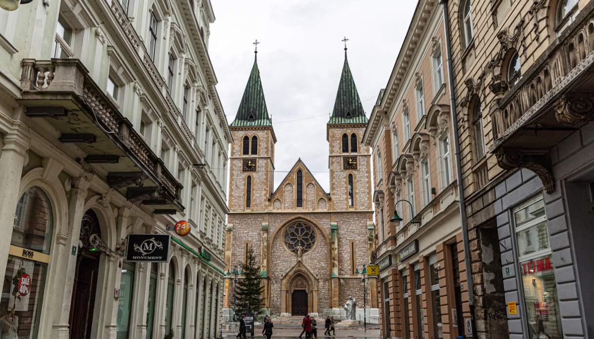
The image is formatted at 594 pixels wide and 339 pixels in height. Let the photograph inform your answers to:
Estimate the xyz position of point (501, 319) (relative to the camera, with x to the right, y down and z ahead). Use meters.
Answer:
(5.06, 3.71, 12.70)

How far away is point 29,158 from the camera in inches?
374

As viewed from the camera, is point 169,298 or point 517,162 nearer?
point 517,162

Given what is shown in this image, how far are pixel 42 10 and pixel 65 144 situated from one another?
2575 mm

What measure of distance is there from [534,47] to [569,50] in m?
3.25

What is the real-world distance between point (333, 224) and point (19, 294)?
4964 centimetres

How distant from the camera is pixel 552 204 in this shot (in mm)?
9336

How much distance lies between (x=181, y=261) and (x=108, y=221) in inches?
305

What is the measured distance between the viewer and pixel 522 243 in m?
10.9

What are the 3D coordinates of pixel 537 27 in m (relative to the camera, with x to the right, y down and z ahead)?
(4.65, -2.75, 9.95)

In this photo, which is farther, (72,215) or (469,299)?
(469,299)

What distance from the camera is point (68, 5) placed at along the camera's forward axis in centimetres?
1071

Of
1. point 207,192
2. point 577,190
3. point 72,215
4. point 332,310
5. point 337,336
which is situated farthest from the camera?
point 332,310

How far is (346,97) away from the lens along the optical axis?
68375mm

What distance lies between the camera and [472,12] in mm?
14023

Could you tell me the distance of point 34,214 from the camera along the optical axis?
9.97 metres

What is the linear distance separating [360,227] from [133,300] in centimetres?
4464

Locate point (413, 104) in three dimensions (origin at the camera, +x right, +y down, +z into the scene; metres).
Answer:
(4.69, -2.62, 20.64)

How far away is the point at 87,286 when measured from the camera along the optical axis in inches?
508

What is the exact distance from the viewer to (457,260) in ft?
51.2

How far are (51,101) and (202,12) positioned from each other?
56.5 feet

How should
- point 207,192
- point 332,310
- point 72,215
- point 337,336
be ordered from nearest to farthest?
point 72,215 → point 207,192 → point 337,336 → point 332,310

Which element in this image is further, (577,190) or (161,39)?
(161,39)
